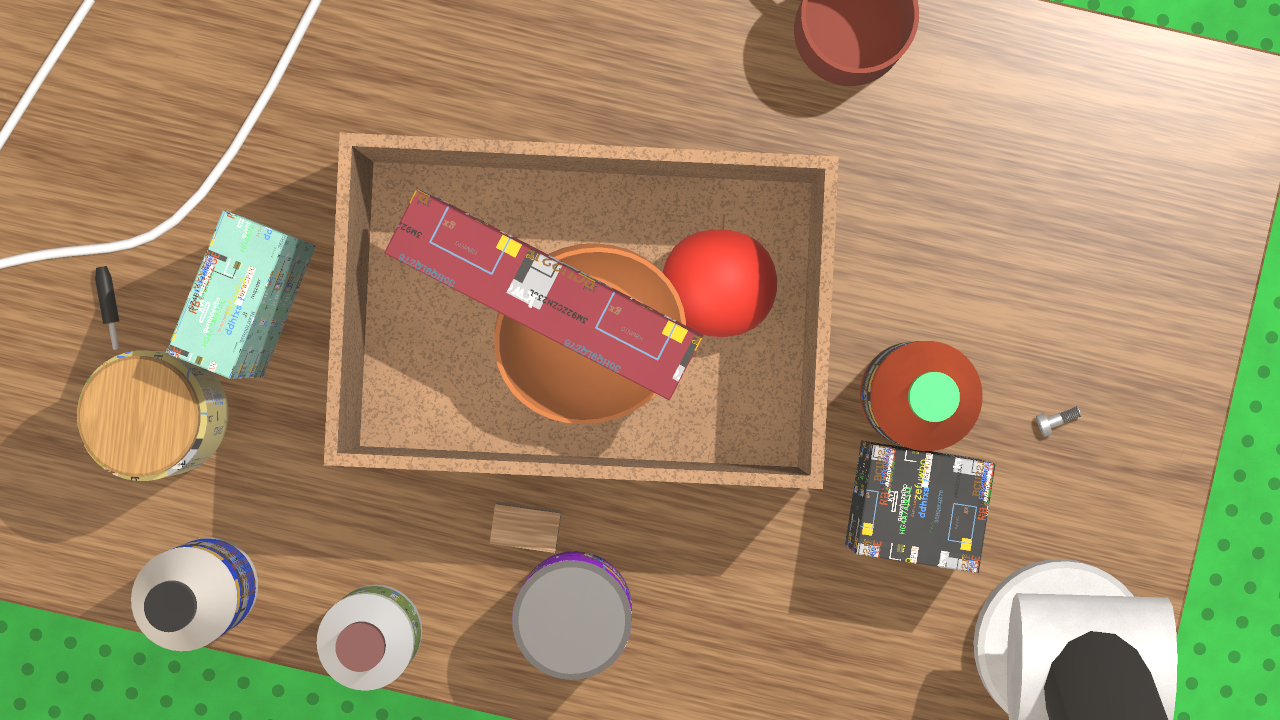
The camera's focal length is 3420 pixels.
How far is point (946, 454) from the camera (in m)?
2.178
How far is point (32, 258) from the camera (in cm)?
221.5
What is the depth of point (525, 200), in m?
2.218
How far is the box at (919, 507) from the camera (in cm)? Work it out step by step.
Physical size ≈ 7.0 cm
Endpoints: (911, 562), (928, 451)
Size in pixels = √((928 − 911)² + (562 − 451)²) = 112 px
Distance = focal length × physical size / size in pixels = 3420 × 7.0 / 112 = 213.8 cm
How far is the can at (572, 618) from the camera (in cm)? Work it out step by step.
Physical size ≈ 7.9 cm
Endpoints: (572, 551), (572, 679)
Size in pixels = 679 − 551 = 128 px
Distance = focal length × physical size / size in pixels = 3420 × 7.9 / 128 = 211.1 cm
